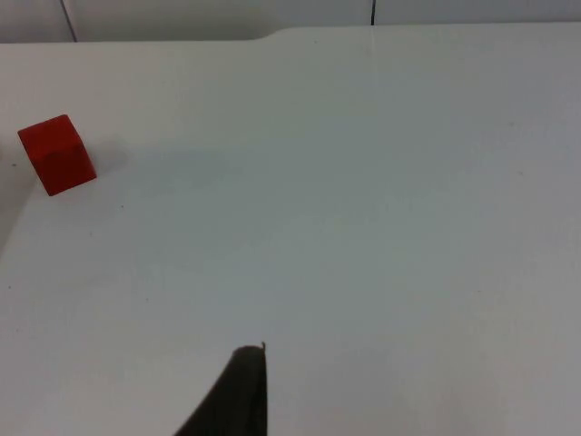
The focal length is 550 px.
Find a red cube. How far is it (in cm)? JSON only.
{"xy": [53, 144], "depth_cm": 52.2}
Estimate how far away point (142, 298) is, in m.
0.468
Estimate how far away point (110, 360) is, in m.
0.432
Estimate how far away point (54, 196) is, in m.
0.548
